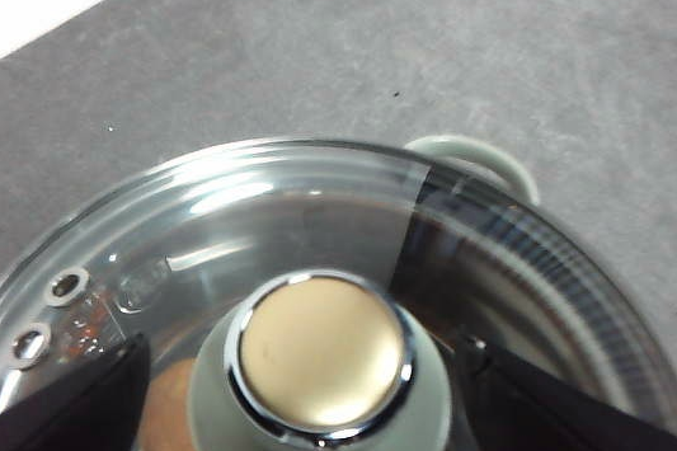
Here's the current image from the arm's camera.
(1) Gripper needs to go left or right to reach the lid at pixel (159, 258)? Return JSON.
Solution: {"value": "left"}
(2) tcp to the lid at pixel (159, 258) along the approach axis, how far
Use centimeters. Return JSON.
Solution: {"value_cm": 9.7}
